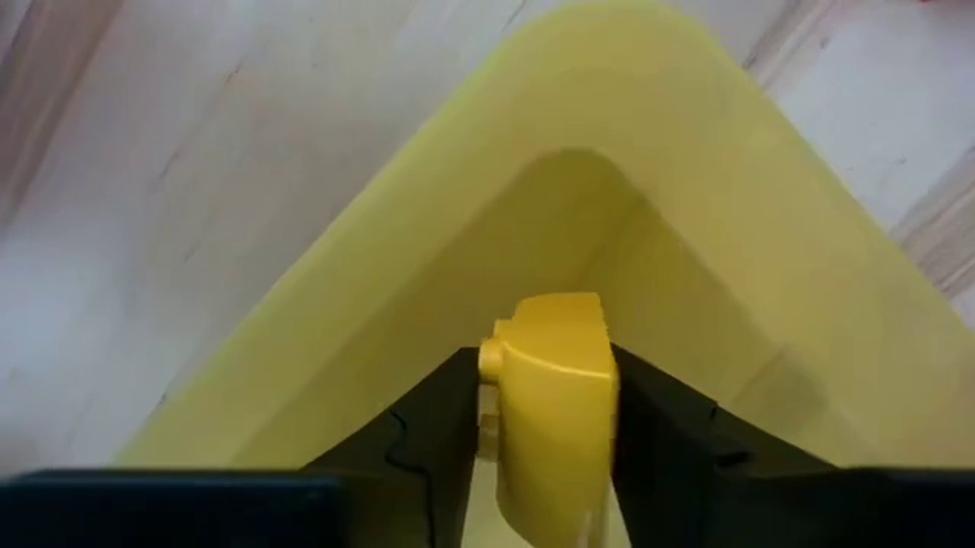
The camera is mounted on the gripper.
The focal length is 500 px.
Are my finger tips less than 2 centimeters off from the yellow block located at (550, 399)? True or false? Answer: False.
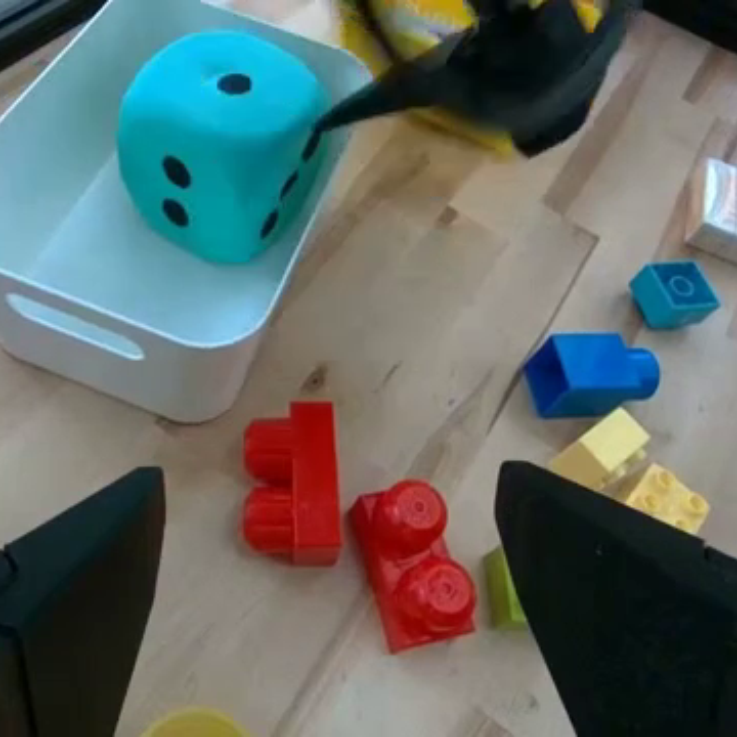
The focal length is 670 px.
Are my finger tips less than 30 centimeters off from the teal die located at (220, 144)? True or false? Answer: True.
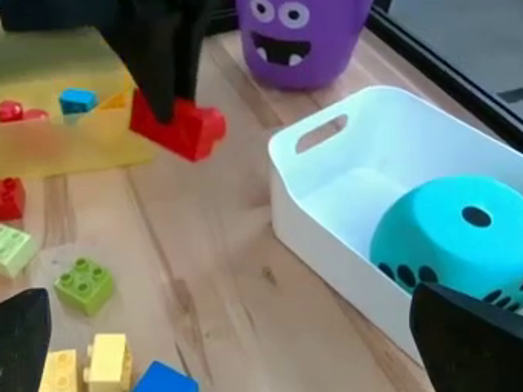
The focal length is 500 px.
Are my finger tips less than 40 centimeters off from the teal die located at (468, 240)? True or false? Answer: True.
